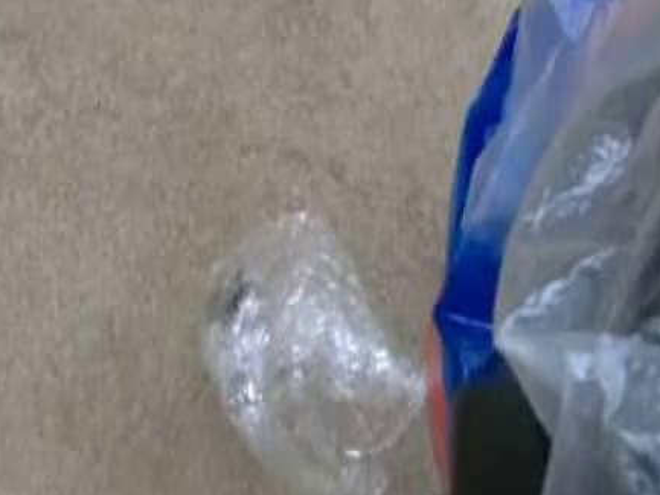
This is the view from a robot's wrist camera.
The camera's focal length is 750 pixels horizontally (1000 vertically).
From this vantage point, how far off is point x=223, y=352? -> 0.349 m
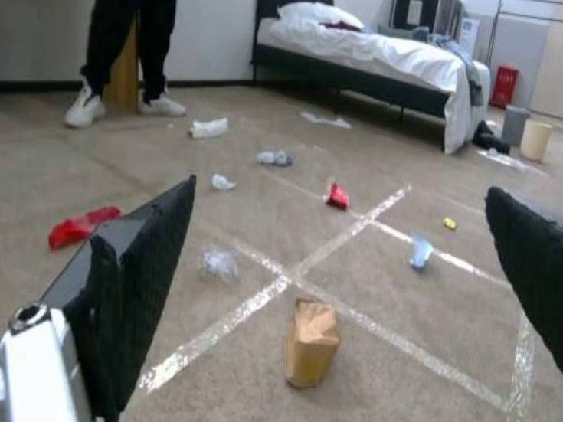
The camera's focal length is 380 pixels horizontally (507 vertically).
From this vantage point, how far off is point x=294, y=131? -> 2.532 m
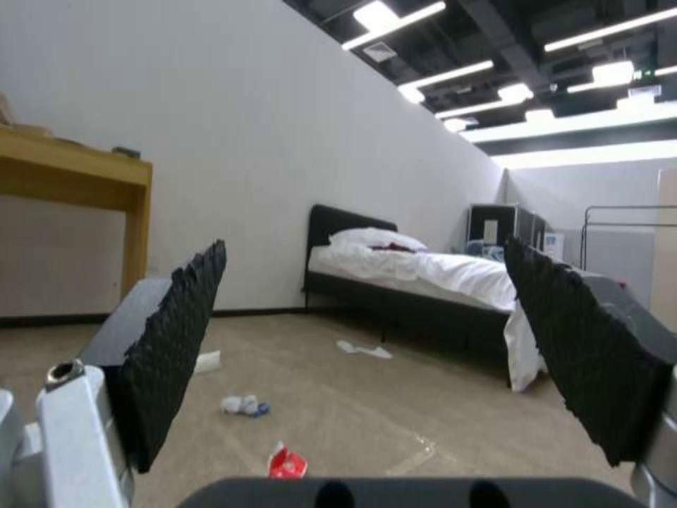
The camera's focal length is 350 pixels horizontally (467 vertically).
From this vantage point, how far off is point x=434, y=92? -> 7.797 m
